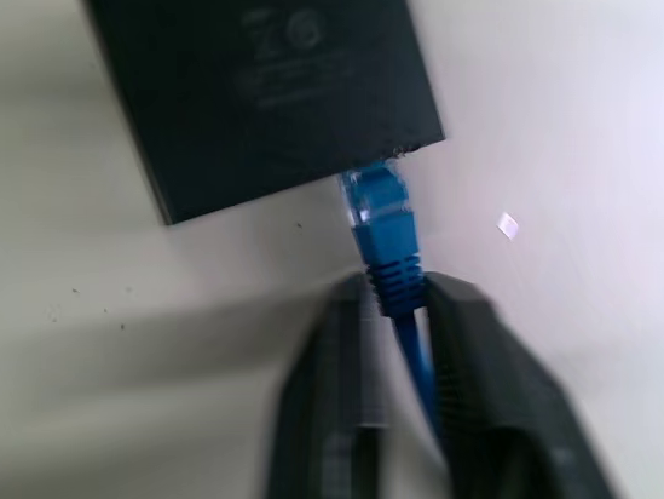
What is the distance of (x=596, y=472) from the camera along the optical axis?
2.39 inches

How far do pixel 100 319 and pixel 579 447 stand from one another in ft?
0.266

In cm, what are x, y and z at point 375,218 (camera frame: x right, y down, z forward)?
(0.8, -0.6, 8.8)

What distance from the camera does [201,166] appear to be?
0.225ft

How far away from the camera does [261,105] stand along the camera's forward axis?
0.071 metres

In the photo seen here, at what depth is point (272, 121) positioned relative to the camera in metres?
0.072

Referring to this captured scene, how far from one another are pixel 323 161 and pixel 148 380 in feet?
0.174

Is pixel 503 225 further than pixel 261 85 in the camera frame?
Yes

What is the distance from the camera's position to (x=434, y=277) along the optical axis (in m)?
0.093

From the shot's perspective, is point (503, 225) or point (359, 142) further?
point (503, 225)

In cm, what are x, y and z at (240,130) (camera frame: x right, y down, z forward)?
(-1.4, -1.8, 7.0)

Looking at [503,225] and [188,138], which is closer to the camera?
[188,138]

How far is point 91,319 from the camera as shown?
8.7 cm

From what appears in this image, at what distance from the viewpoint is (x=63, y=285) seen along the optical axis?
86 millimetres

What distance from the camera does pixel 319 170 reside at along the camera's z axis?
7.4 centimetres

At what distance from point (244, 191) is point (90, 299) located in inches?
1.56

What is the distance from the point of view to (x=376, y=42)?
0.073 metres

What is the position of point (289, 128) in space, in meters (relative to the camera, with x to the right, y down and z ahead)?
(-0.006, -0.018, 0.073)

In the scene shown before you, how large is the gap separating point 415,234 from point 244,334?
0.039 metres

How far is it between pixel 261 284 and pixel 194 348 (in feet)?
0.059
